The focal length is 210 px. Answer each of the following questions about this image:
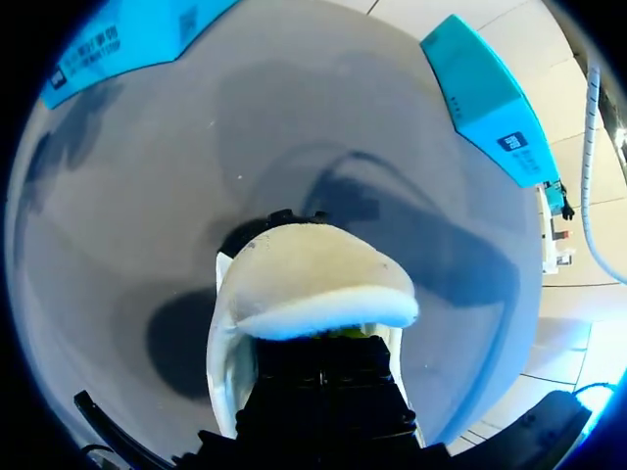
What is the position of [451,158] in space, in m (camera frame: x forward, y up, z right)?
(0.235, 0.116, 0.175)

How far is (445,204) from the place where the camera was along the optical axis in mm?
218

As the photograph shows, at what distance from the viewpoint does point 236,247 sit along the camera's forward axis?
0.455 ft

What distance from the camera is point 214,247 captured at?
13.3 centimetres

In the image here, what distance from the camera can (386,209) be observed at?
18.5 cm

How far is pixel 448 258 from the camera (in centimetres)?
21.2

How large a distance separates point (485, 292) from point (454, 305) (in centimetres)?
9.5

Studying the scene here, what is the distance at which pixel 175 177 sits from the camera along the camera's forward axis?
0.12 metres

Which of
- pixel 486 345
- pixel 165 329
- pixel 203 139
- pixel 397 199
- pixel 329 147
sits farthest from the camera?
pixel 486 345

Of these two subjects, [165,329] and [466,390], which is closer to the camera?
[165,329]

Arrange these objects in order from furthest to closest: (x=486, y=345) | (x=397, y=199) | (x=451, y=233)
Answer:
(x=486, y=345)
(x=451, y=233)
(x=397, y=199)

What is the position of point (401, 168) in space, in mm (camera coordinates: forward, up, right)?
(197, 75, 78)

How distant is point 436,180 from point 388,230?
0.10m

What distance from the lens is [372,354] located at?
0.07m

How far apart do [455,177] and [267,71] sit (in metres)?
0.27

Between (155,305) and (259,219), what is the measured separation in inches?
4.31

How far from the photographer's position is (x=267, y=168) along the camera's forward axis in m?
0.15

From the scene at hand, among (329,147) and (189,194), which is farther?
(329,147)

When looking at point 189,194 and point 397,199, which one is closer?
point 189,194

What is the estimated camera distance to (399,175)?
0.640ft

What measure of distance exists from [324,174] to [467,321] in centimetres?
26.8

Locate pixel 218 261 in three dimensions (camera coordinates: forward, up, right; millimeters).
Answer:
(125, -14, -73)

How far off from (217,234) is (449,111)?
1.251 feet
